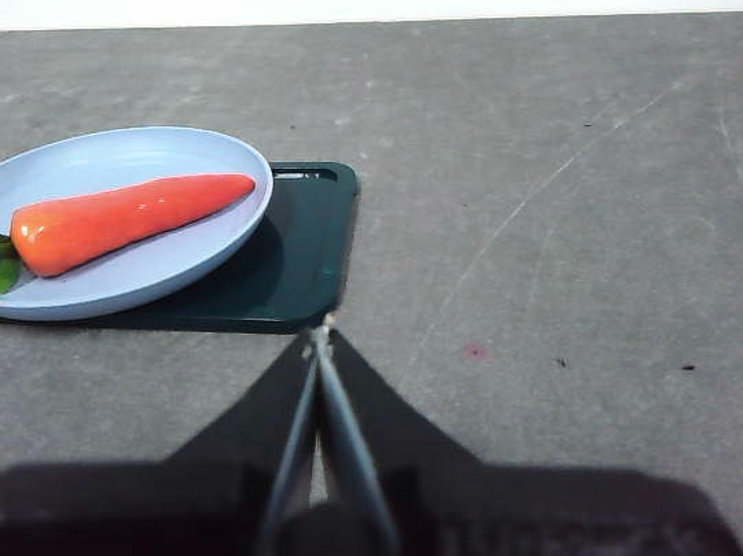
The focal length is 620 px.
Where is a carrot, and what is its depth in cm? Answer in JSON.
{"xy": [58, 234], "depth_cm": 31.8}
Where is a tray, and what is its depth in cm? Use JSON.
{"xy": [282, 282], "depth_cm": 32.8}
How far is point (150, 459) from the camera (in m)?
0.249
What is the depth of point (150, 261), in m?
0.344
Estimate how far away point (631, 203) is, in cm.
37.0
